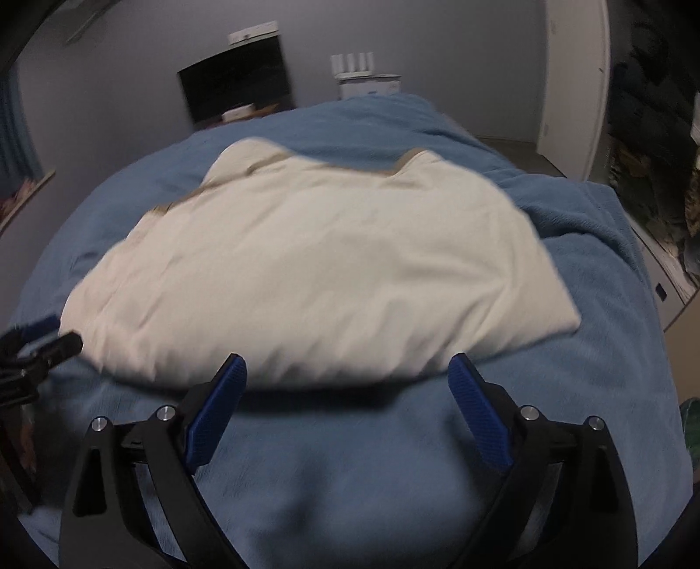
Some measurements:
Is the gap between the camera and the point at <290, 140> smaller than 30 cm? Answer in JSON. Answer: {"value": false}
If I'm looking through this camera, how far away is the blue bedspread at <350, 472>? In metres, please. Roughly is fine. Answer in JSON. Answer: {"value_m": 0.16}
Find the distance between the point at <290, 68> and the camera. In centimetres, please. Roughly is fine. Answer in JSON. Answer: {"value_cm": 127}
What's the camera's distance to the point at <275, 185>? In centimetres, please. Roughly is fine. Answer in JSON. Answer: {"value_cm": 31}
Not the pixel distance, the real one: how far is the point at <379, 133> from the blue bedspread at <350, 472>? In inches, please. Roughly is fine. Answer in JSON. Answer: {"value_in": 22}
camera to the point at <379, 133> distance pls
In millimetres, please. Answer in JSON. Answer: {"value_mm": 492}
